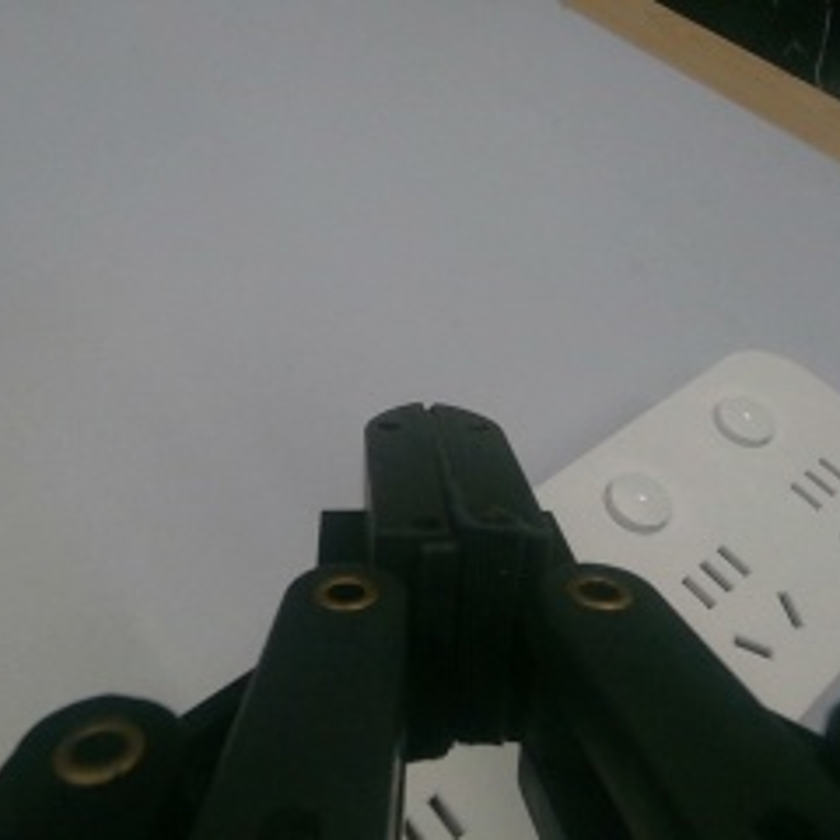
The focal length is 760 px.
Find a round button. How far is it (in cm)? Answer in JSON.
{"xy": [638, 498], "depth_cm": 17.3}
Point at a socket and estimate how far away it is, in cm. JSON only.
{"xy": [750, 498], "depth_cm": 17.7}
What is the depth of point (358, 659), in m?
0.060
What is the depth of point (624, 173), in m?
0.315
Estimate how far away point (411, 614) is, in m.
0.073
